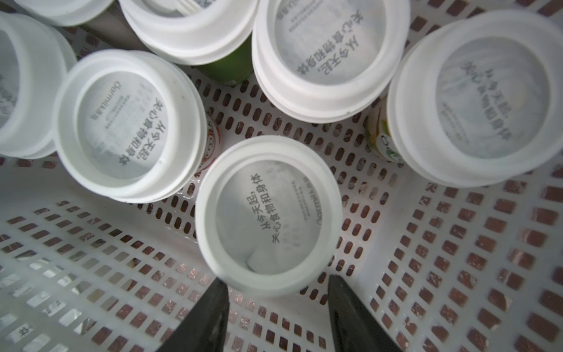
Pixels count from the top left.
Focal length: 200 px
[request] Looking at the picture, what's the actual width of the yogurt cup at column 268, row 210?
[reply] Approx. 6.6 centimetres.
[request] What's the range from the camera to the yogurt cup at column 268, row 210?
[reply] Approx. 9.7 centimetres.
